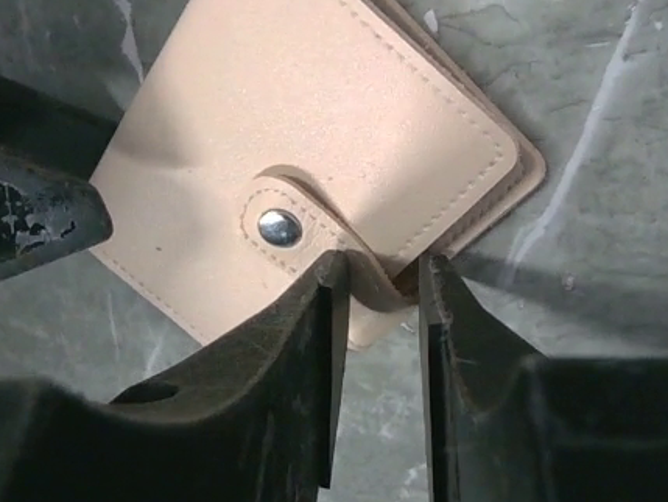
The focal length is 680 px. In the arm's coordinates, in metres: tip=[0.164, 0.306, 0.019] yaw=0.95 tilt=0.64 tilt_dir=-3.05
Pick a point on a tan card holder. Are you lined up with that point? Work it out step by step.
Tan card holder: at (309, 136)
Where the gripper would land if lowered vertically: (384, 268)
Offset right in the image ≈ -0.016 m
Offset up in the image ≈ 0.029 m
Image right, in the arm's axes = (cos(yaw), sin(yaw)) = (cos(0.95), sin(0.95)) = (0.582, 0.813)
Image up, in the arm's axes = (-sin(yaw), cos(yaw)) = (-0.813, 0.582)
Move = offset right * image right + offset up * image up = -0.016 * (0.582, 0.813) + 0.029 * (-0.813, 0.582) = (-0.033, 0.004) m
Goal = tip + move = (0.164, 0.306) + (-0.033, 0.004) = (0.131, 0.310) m
Length of the move = sqrt((-0.033)^2 + 0.004^2) = 0.033 m
Lined up (within 0.02 m)? 0.033 >= 0.02, so no
